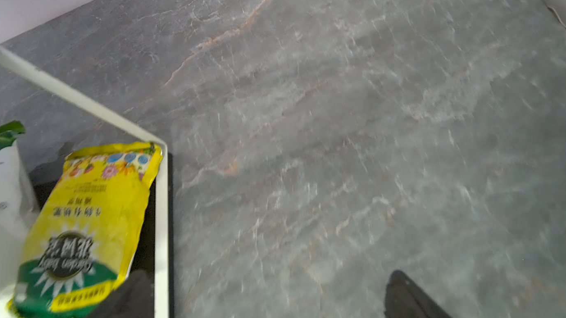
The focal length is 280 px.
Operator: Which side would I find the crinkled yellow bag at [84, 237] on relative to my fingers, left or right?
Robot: left
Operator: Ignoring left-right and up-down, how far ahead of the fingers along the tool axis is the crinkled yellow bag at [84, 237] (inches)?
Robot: 4.0 inches
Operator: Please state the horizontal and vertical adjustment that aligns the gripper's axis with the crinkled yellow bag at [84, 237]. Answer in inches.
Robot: left: 5.9 inches; down: 3.3 inches
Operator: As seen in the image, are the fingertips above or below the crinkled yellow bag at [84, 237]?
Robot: below
